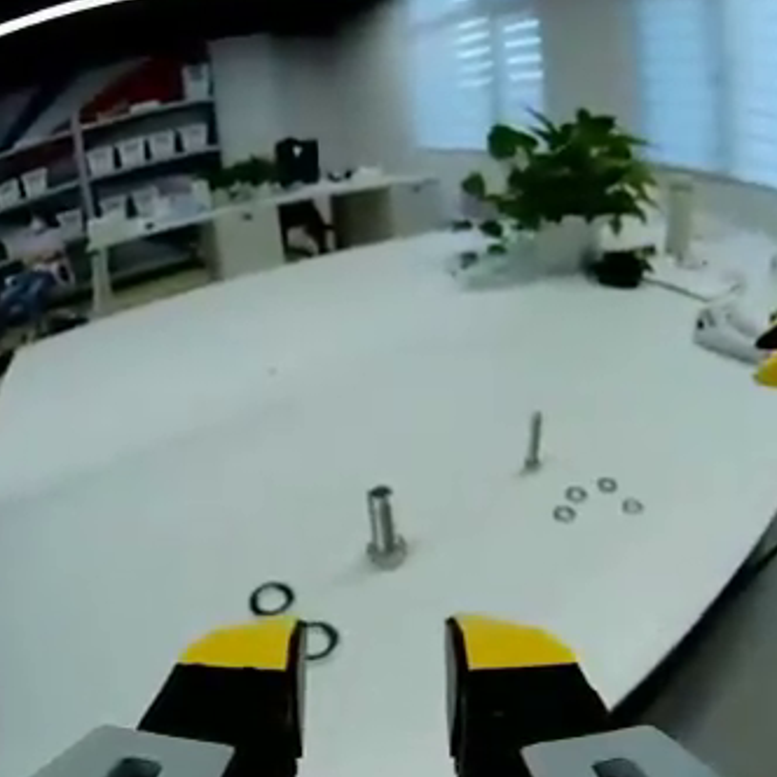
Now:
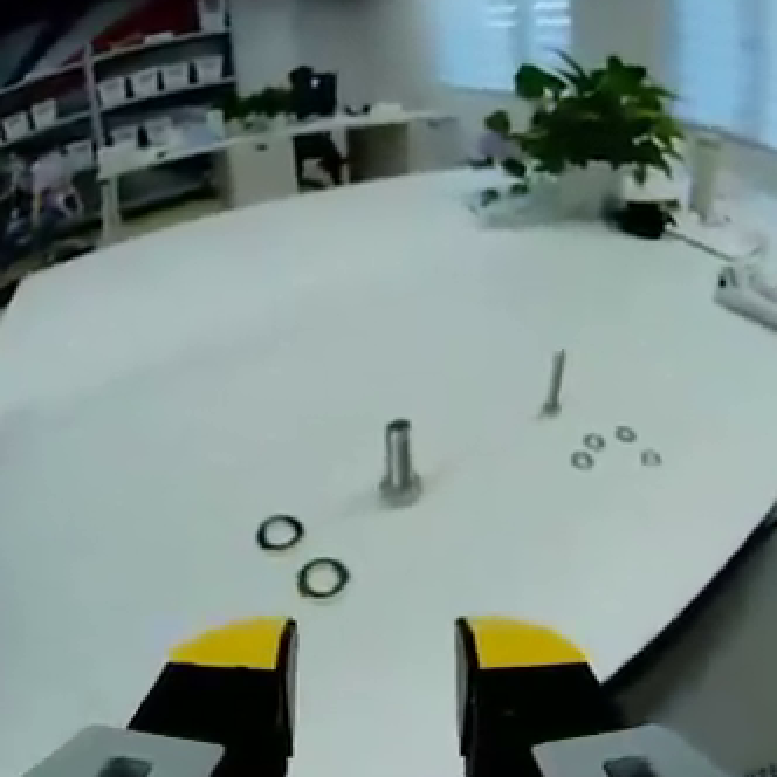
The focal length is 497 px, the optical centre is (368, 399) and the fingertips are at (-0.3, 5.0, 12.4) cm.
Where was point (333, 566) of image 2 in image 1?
[324, 629]
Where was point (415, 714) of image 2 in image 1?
[410, 767]
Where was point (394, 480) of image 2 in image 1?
[379, 544]
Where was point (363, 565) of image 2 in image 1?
[353, 627]
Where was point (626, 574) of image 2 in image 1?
[611, 621]
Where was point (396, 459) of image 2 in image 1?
[380, 524]
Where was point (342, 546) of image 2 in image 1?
[332, 610]
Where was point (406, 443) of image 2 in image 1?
[388, 508]
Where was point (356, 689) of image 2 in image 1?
[352, 746]
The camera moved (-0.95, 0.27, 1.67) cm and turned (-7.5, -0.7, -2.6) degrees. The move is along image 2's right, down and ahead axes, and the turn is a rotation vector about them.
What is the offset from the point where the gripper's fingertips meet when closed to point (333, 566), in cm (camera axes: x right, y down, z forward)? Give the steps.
In image 1: (324, 629)
Lens distortion: too large to triangulate
Estimated depth ~ 33.2 cm
Right of the camera ~ -2.4 cm
Down from the camera ~ 11.6 cm
Offset = (right, down, depth) - fingertips = (-2.4, 11.6, 33.2) - (-0.3, 5.0, 12.4) = (-2.1, 6.6, 20.8) cm
Is that point where the fingertips would close? no
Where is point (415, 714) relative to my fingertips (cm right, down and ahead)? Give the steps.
In image 1: (410, 767)
Lens distortion: too large to triangulate
Estimated depth ~ 24.2 cm
Right of the camera ~ 2.7 cm
Down from the camera ~ 18.0 cm
Offset = (right, down, depth) - fingertips = (2.7, 18.0, 24.2) - (-0.3, 5.0, 12.4) = (3.0, 13.0, 11.8) cm
Is that point where the fingertips would close? no
